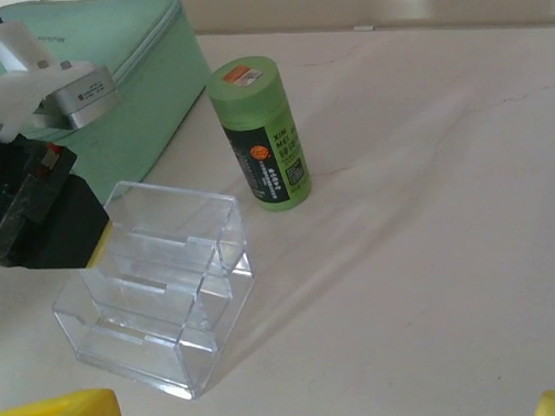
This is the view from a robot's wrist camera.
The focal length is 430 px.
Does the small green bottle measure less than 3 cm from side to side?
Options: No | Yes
No
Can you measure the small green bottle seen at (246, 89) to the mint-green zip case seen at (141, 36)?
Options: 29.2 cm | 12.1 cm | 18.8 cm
18.8 cm
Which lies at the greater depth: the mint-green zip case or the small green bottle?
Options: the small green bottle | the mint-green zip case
the mint-green zip case
